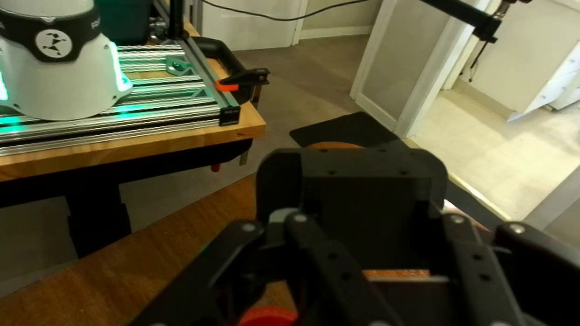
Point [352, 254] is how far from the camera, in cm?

About 14.2 cm.

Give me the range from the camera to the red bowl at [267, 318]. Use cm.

About 40.9 cm.

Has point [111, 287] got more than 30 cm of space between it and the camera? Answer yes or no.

Yes.

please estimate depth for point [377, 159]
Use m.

About 0.153 m.

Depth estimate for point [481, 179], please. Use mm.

About 2331 mm.

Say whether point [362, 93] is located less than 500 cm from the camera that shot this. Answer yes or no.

Yes.

